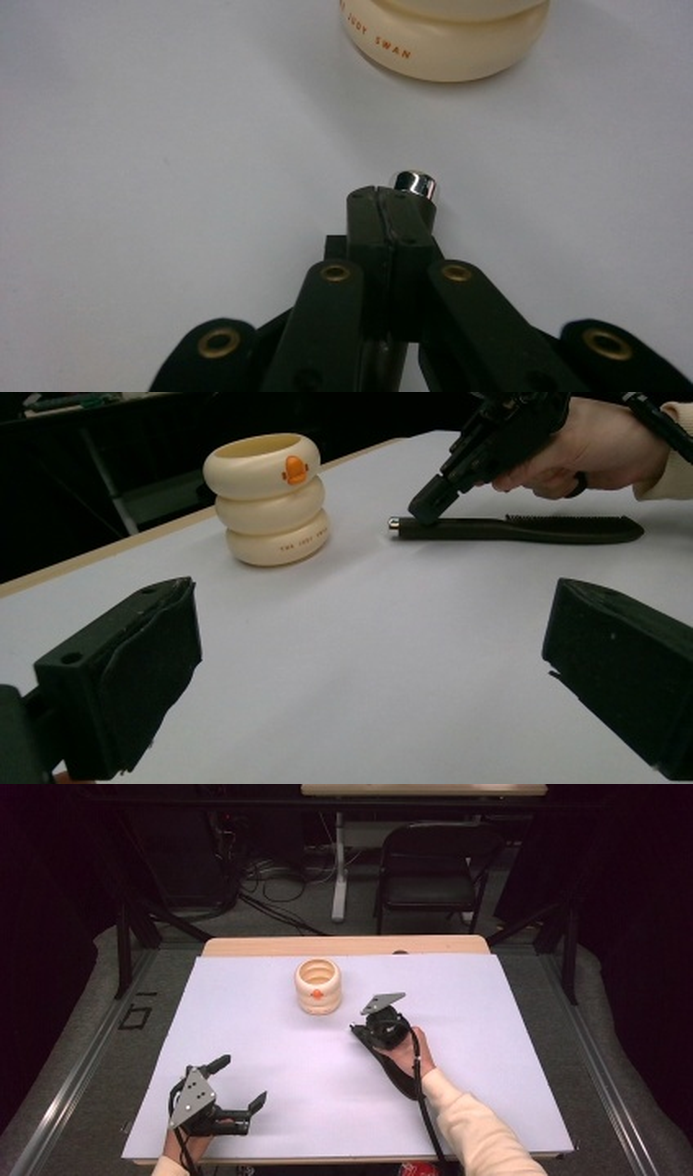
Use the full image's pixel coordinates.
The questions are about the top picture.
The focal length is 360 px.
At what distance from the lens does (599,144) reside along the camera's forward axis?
15.5cm

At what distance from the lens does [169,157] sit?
0.495 ft

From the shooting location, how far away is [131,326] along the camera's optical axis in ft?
0.39

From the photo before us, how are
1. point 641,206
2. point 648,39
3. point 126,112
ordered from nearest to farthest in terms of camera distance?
1. point 641,206
2. point 126,112
3. point 648,39

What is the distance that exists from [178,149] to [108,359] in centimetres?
8.3

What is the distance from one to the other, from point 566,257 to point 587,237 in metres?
0.01

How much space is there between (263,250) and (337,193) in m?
0.04

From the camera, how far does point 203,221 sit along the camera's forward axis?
13.6 centimetres

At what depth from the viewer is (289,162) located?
150 mm

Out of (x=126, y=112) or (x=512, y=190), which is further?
(x=126, y=112)

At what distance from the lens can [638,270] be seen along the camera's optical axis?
0.416 ft

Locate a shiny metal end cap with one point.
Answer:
[415,185]

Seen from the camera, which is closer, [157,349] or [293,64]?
[157,349]

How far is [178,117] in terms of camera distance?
16.2 cm

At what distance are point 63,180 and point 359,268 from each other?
142 mm

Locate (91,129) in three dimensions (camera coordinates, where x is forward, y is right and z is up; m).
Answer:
(0.158, -0.115, 0.030)

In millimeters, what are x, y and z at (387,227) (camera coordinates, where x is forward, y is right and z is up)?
(84, 10, -8)

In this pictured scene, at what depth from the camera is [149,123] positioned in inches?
6.31
